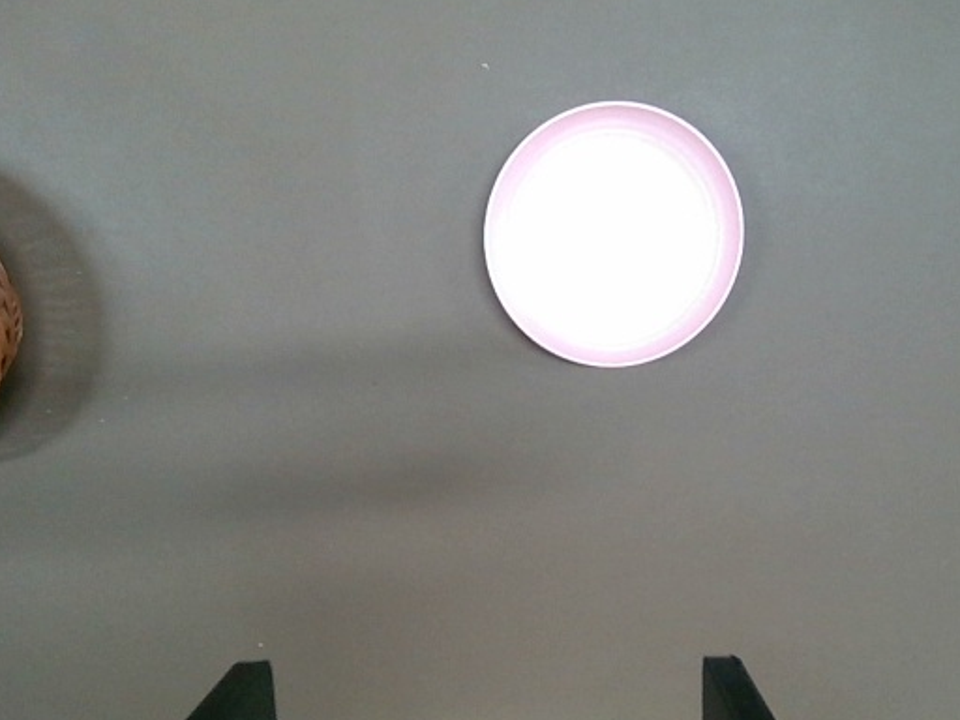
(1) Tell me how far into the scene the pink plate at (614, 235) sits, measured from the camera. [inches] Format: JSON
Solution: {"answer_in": 22.2}
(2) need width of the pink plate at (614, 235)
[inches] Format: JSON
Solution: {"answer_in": 7.8}
